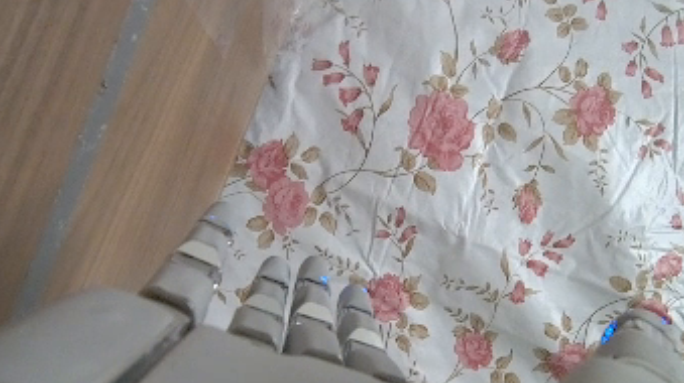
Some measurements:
Can you tell how far the point at (388,218) is from the camera? Roughly is fine.
Answer:
About 532 mm
Give the depth of the point at (374,17) relative to the camera. Roughly is fine.
Answer:
About 539 mm
Depth estimate for the point at (152,206), please. Roughly is fine.
Answer:
About 337 mm
Guess how far the point at (25,263) is from the lens. Roughly is fine.
Answer:
About 223 mm
How far into the scene is the point at (660,265), counting from the camera? Roughly is fine.
Answer:
About 513 mm
Which one is farther, camera-wise: the point at (190,152) or the point at (174,31)?
Answer:
The point at (190,152)
